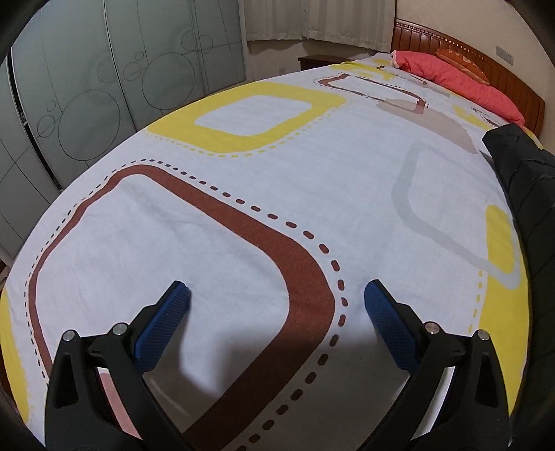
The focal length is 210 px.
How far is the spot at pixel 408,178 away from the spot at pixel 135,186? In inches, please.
10 in

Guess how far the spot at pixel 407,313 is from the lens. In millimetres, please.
74 mm

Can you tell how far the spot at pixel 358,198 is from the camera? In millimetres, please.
148 mm

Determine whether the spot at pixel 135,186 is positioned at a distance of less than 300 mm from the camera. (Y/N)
Y

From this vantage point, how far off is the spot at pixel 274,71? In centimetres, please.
180 cm

